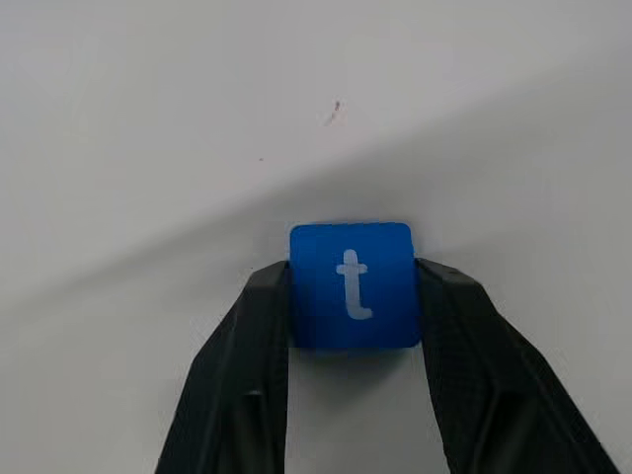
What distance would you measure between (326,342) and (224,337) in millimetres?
29

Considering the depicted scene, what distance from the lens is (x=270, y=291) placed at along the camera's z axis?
75 mm

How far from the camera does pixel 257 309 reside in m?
0.072

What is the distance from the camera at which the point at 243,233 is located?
0.392 feet

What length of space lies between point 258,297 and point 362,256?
31mm

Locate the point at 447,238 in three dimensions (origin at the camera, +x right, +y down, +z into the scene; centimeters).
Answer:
(4.1, 0.1, 11.8)

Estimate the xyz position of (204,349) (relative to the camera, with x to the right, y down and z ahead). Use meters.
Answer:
(-0.018, 0.020, 0.068)

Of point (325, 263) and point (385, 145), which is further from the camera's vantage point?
point (385, 145)

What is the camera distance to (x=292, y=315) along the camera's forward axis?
0.092 meters

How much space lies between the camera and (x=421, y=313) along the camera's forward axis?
0.290ft

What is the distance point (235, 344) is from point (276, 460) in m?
0.023

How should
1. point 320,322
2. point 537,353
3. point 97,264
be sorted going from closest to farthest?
point 537,353, point 320,322, point 97,264

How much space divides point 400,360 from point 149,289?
0.240 ft

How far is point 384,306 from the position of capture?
3.60 inches

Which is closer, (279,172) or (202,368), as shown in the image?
(202,368)

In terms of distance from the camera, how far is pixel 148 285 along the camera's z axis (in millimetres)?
114

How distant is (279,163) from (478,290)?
0.247 feet

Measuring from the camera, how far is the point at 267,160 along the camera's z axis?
0.127 m

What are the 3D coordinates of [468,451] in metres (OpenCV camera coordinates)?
(0.027, 0.037, 0.066)

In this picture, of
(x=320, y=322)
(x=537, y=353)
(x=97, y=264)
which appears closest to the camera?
(x=537, y=353)

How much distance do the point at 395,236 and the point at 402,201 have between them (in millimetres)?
30

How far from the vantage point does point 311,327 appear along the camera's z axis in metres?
0.091
